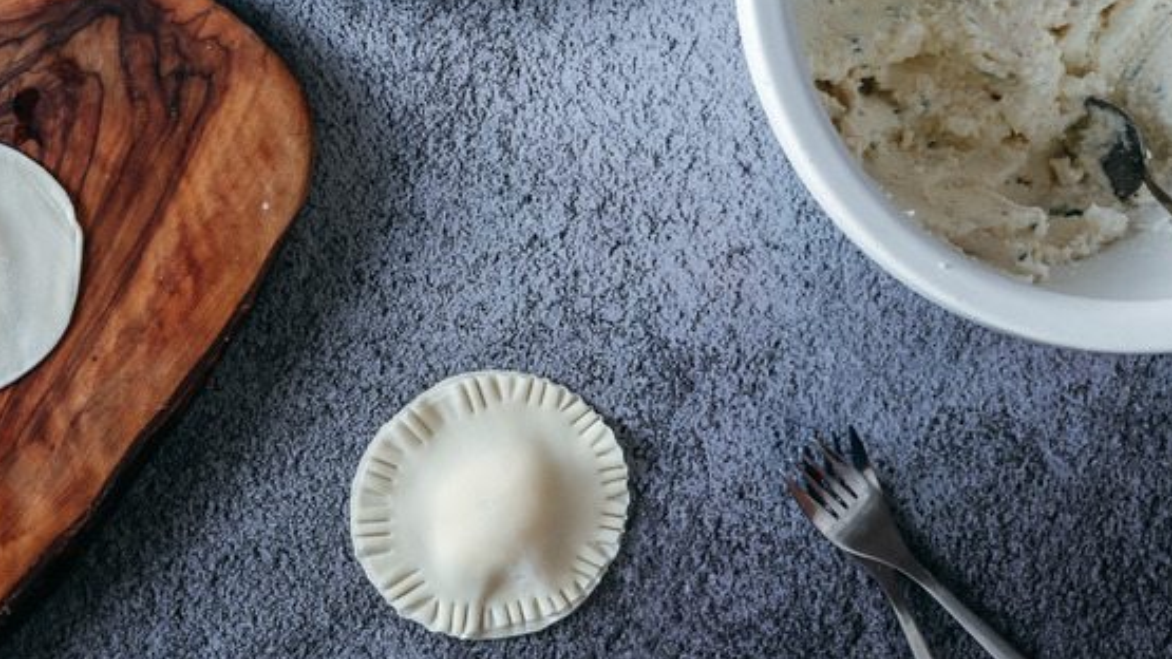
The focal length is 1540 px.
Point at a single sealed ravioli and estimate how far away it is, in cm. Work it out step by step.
Location: (490, 505)
Edge pixels: (366, 573), (613, 436)
Span in pixels = √((613 − 366)² + (573 − 436)²) = 282 px
True span ≈ 9.0 cm
Distance from the camera = focal length × true span ÷ span in pixels = 1540 × 9.0 ÷ 282 = 49.1 cm
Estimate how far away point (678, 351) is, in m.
0.497
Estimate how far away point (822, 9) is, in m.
0.422
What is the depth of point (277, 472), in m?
0.498
